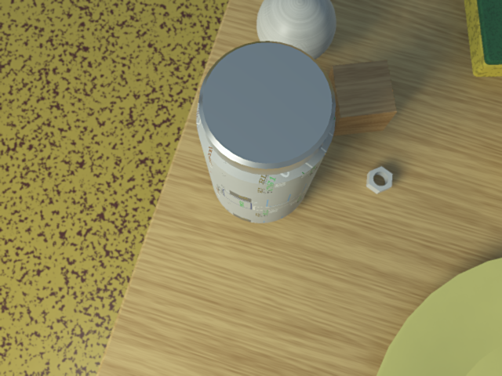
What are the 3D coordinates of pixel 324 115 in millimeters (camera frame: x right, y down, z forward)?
(34, -33, 238)

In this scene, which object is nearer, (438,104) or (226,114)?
(226,114)

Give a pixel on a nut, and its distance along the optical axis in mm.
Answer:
(382, 173), 372 mm

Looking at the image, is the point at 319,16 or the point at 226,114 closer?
the point at 226,114

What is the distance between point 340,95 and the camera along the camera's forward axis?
0.350 m

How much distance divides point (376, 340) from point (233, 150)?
0.627ft

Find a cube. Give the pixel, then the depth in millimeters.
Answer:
(362,97), 350 millimeters

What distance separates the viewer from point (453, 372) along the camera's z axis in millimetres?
340

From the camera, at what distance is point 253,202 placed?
0.295 m

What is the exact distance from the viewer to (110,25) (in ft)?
4.640

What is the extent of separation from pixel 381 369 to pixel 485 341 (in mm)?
75

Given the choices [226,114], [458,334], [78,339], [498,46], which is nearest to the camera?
[226,114]

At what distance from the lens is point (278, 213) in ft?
1.101

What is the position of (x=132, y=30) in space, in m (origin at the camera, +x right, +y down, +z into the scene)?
(-0.320, -0.427, 1.411)

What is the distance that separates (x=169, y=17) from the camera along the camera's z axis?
1421mm

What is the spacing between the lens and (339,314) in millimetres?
354

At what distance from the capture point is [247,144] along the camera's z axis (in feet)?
0.769

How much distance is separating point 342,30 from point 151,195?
968 mm

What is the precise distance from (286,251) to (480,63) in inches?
7.78
